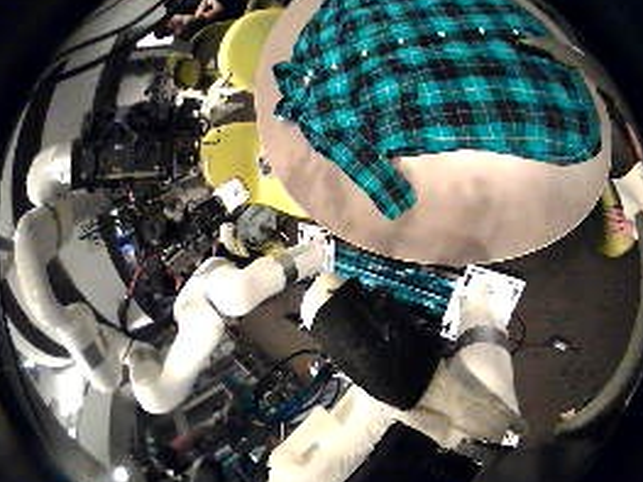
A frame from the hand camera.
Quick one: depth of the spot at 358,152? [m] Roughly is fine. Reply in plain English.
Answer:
Around 0.34 m.
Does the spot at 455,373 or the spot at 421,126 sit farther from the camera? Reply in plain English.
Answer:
I think the spot at 421,126.
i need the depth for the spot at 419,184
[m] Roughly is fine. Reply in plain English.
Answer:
0.29 m from the camera.
